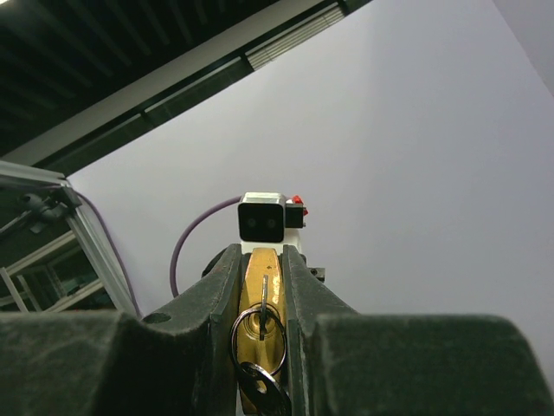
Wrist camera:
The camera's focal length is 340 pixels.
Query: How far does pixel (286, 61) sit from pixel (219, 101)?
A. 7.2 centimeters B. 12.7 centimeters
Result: B.
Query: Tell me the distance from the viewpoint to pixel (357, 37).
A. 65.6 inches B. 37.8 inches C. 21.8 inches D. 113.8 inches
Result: C.
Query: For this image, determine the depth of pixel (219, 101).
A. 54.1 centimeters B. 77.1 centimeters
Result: A.
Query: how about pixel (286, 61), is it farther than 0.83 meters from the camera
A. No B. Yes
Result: A.
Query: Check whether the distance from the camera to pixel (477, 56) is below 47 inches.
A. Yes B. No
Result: A.
